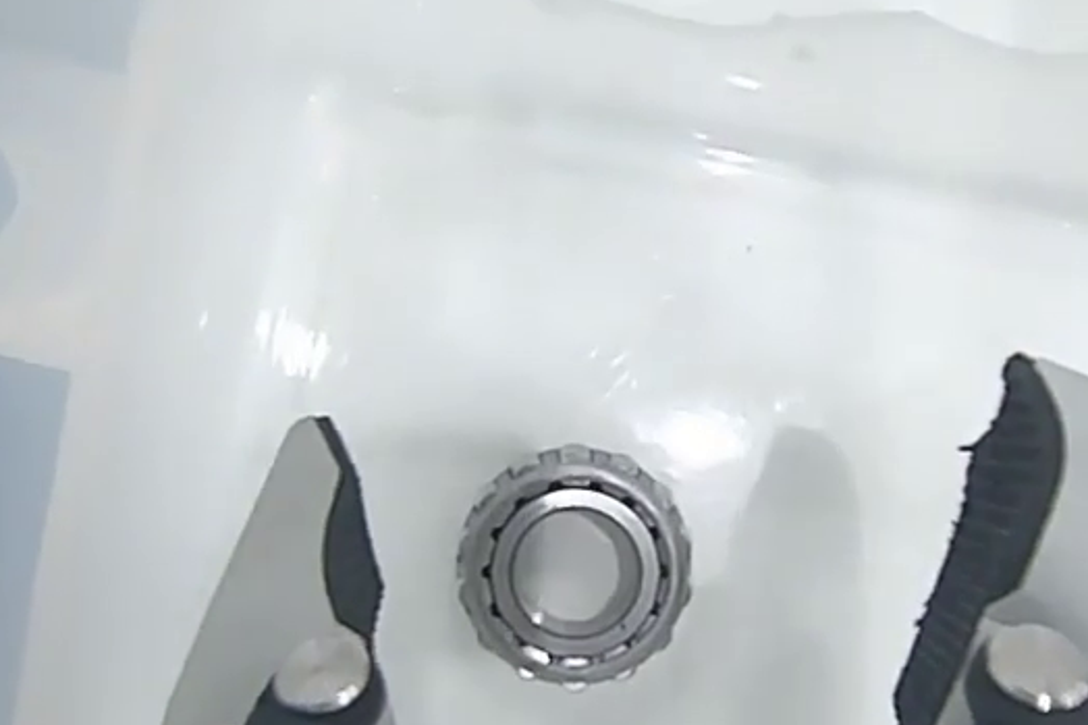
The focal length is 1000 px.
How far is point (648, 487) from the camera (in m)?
0.15
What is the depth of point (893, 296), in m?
0.17
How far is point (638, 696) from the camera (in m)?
0.17
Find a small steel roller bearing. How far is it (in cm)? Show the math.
Location: (580, 588)
Opposite edges: (573, 447), (573, 686)
Span in pixels = 686 − 447 = 239 px
Physical span ≈ 3.7 cm
Distance = focal length × physical span ÷ span in pixels = 1000 × 3.7 ÷ 239 = 15.5 cm
